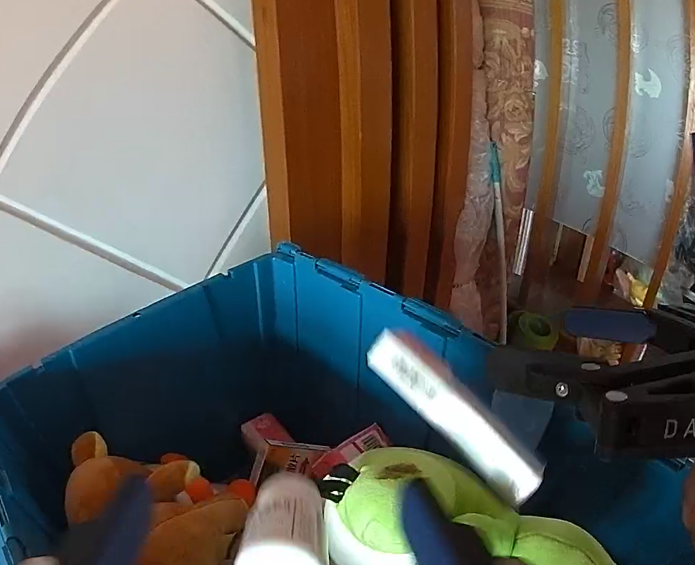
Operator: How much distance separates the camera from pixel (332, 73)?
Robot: Approximately 64.9 cm.
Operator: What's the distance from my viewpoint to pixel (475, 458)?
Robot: Approximately 23.4 cm.
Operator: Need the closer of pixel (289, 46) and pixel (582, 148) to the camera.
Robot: Pixel (289, 46).
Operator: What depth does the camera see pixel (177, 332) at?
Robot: Approximately 43.9 cm.
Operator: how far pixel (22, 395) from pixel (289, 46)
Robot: Approximately 57.3 cm.
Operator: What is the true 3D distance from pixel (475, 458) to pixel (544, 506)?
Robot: Approximately 18.7 cm.
